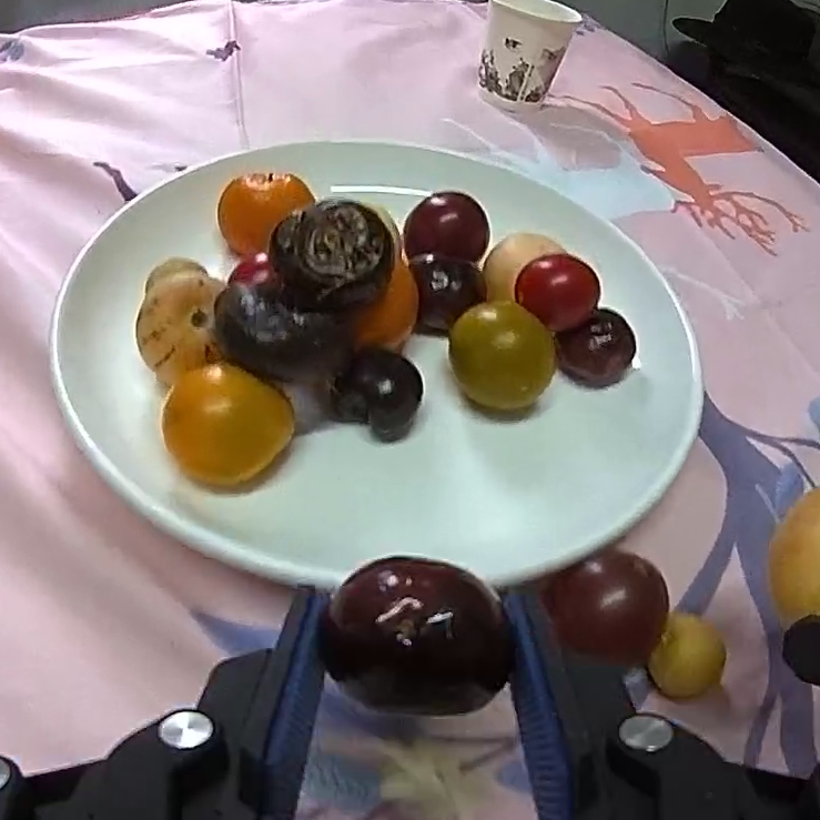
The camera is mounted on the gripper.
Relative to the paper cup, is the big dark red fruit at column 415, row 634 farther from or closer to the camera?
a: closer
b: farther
a

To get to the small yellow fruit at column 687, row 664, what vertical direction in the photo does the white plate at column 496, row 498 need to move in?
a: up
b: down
b

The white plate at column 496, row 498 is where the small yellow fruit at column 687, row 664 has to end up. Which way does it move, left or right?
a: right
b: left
b

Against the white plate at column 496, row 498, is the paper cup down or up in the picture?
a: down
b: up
b

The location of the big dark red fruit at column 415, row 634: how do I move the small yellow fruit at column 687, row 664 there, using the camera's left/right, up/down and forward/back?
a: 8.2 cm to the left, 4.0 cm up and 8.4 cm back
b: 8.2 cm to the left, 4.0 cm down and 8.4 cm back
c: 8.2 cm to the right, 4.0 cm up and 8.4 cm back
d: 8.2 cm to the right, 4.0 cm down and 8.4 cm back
a

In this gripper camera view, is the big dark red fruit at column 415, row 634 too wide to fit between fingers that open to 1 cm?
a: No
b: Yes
b

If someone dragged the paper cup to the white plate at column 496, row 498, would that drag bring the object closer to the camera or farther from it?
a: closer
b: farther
a

